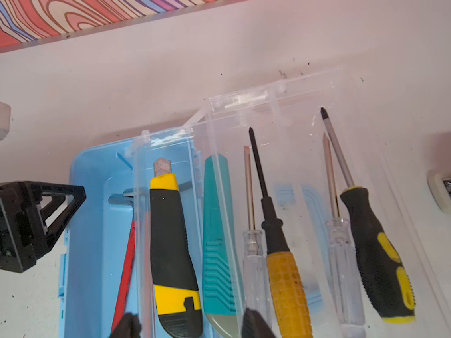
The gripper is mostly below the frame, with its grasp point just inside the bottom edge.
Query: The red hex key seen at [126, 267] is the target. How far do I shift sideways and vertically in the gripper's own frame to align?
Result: 7.1cm to the left / 16.2cm down
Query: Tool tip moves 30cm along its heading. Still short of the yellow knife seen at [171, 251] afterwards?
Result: no
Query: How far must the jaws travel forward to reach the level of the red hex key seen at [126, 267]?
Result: 19.1cm
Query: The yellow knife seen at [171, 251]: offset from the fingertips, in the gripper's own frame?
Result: 1.0cm to the left / 8.2cm down / 12.8cm forward
